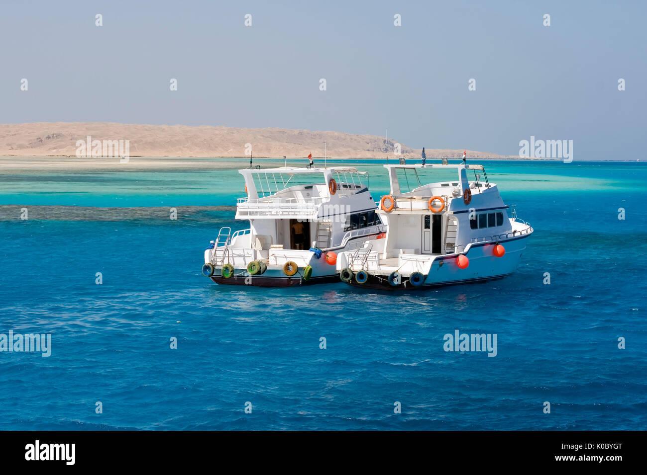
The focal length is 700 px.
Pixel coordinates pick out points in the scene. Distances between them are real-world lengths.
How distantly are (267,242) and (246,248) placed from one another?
167cm

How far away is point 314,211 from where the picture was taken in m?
31.0

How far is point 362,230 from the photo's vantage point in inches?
1324

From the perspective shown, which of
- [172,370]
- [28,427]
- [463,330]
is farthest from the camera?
[463,330]

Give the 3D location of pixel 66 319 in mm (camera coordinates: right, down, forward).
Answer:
(-9006, 2874, 24656)

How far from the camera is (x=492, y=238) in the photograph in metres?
30.2

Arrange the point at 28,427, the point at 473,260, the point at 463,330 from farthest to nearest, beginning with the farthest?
the point at 473,260 > the point at 463,330 > the point at 28,427

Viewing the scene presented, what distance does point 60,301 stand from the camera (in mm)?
27453

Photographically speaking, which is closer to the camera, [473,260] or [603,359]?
[603,359]

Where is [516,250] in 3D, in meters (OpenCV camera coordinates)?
(8.64, 0.57, 31.47)

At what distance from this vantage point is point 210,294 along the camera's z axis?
28.9m

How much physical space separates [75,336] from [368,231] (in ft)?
51.5

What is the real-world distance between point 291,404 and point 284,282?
12917mm

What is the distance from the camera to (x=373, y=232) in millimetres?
34312

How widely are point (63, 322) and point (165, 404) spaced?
906cm

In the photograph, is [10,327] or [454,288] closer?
[10,327]

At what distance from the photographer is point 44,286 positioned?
99.1 ft

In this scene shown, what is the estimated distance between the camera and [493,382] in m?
18.2

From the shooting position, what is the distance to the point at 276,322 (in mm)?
24391

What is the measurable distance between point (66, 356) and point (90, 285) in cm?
1063

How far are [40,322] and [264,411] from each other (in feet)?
37.6

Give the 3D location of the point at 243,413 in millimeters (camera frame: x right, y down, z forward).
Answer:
(-1865, 4082, 16297)
